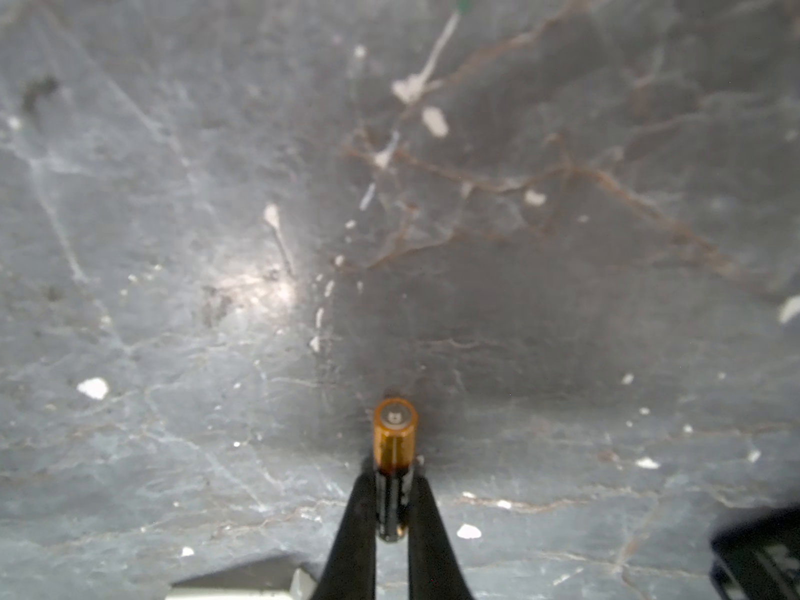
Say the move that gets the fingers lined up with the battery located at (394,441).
right: 0.0 in, up: 0.9 in
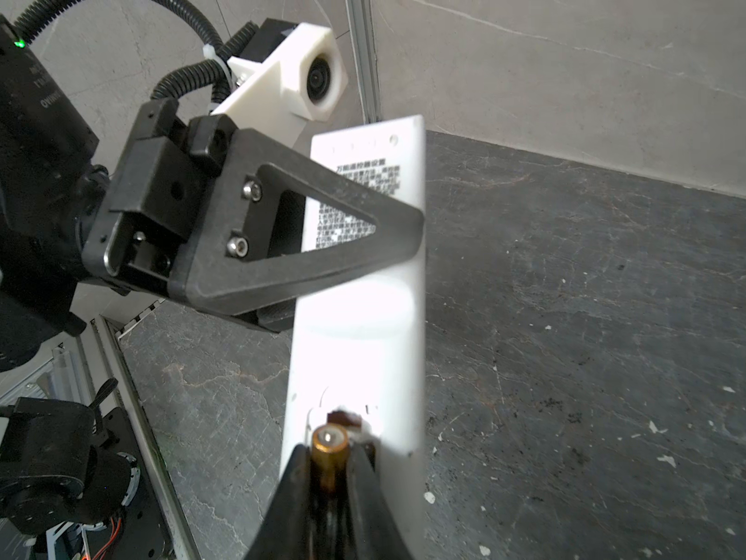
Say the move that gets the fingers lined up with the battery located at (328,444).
right: 0.0 in, up: 0.6 in
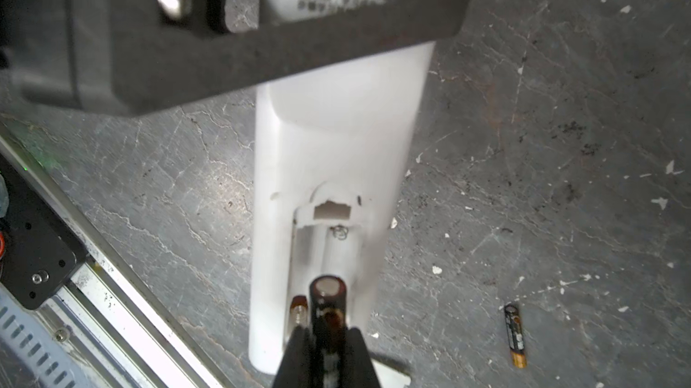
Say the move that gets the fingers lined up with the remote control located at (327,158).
right: 0.0 in, up: 2.0 in
